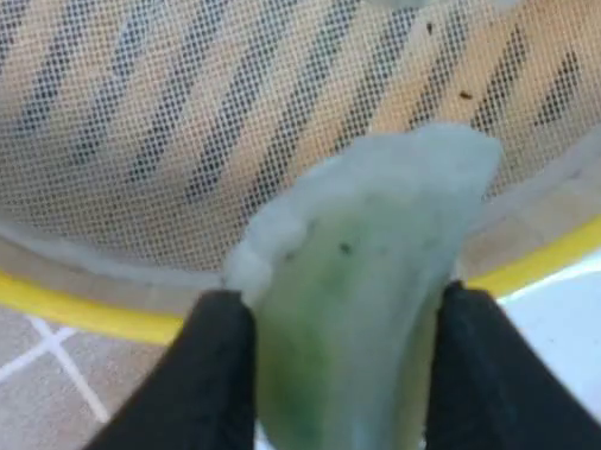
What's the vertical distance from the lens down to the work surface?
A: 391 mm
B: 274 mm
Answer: B
